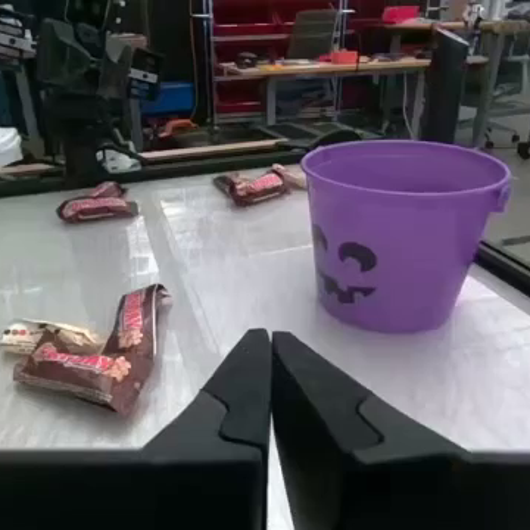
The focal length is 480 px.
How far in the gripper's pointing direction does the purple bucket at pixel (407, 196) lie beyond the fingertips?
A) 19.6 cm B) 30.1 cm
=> A) 19.6 cm
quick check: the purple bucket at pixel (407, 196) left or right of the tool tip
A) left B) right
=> B) right
